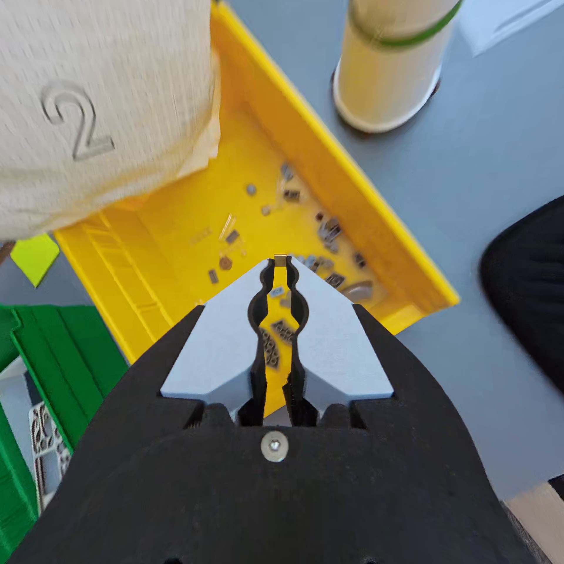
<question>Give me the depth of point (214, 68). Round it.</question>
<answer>8 inches</answer>
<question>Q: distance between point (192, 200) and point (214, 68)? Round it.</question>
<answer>5 inches</answer>
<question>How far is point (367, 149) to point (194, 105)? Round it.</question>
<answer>6 inches</answer>
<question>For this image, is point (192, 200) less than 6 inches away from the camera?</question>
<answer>No</answer>
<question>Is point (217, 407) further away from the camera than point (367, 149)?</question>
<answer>No</answer>
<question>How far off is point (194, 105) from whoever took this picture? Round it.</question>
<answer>8 inches</answer>
